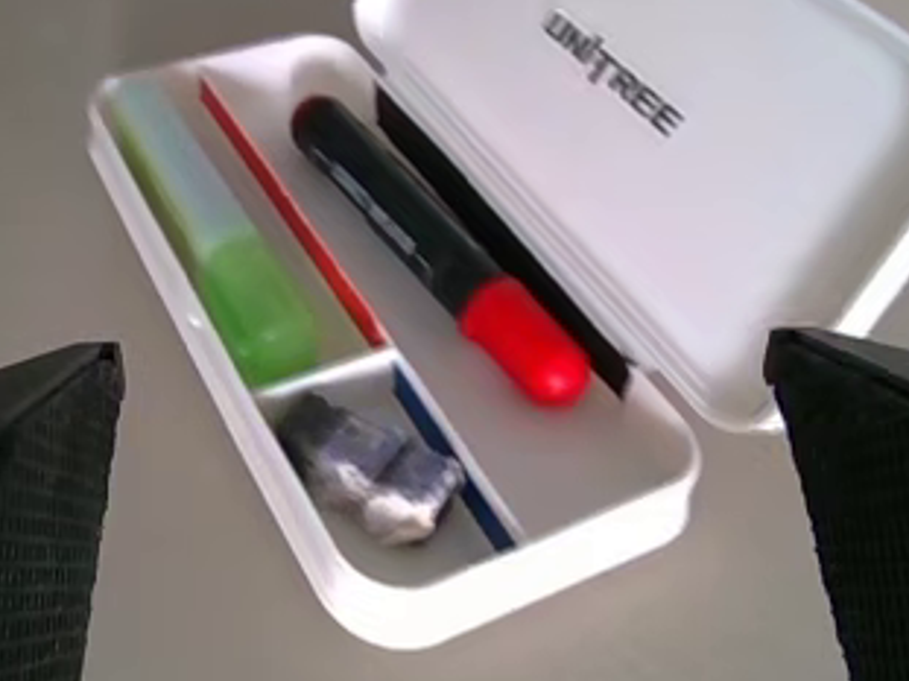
**To reach the green marker near (x=246, y=290), which way would the red marker near (x=495, y=311) need to slide across the image, right or left?**
left

**Check this for me: is the green marker near (x=246, y=290) narrower than 4 cm? Answer yes or no.**
Yes.

